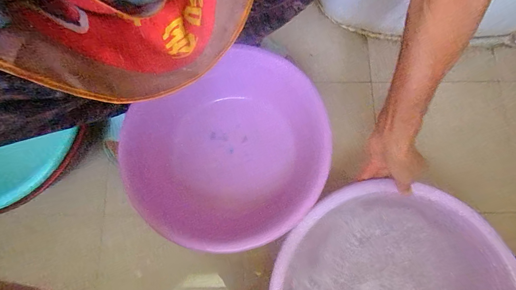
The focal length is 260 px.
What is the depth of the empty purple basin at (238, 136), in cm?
51.8
